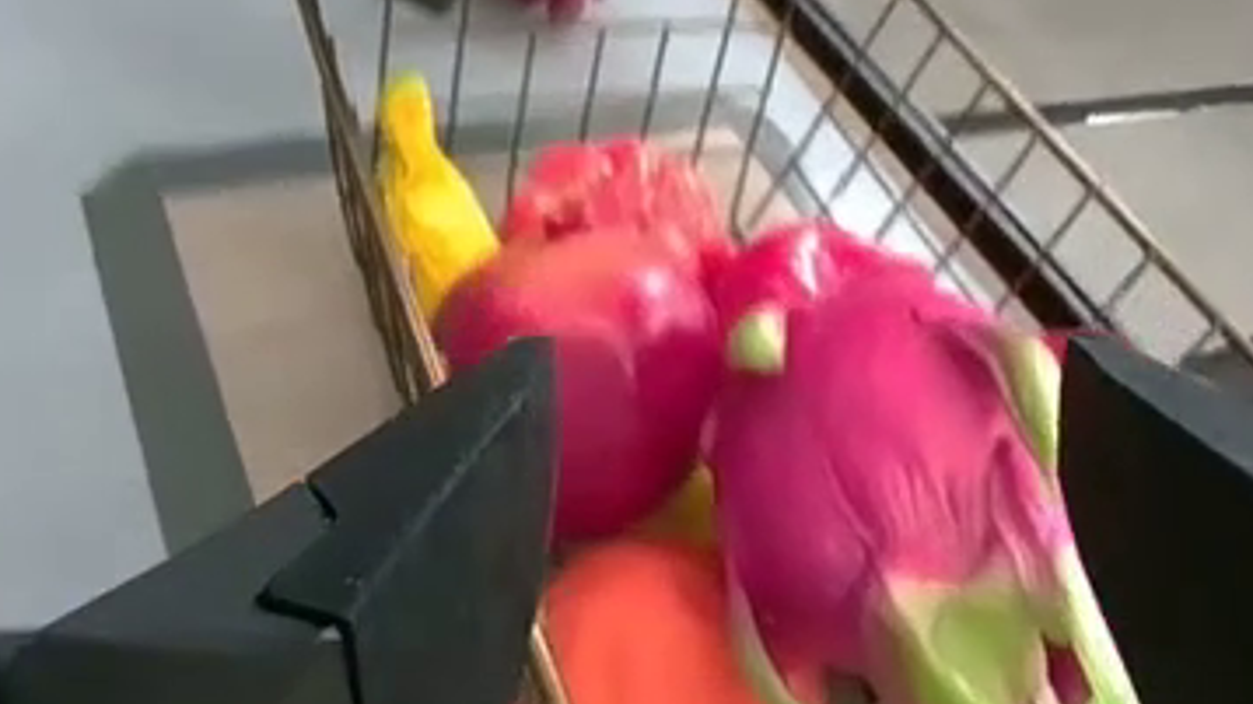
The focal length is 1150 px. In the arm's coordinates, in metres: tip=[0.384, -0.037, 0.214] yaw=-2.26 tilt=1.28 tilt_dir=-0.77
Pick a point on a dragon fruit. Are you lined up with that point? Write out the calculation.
Dragon fruit: pixel (883, 432)
Spot straight below the gripper: below the picture
Offset right in the picture ≈ 0.045 m
Offset up in the picture ≈ 0.076 m
Picture right, in the arm's axes = (cos(yaw), sin(yaw)) = (cos(-2.26), sin(-2.26)) = (-0.636, -0.772)
Picture up, in the arm's axes = (-sin(yaw), cos(yaw)) = (0.772, -0.636)
Move = offset right × picture right + offset up × picture up = 0.045 × (-0.636, -0.772) + 0.076 × (0.772, -0.636) = (0.030, -0.083) m
Goal = tip + move = (0.384, -0.037) + (0.030, -0.083) = (0.414, -0.120) m
Length of the move = √(0.030² + (-0.083)²) = 0.088 m
Lined up (within 0.02 m)? 0.088 ≥ 0.02, so no
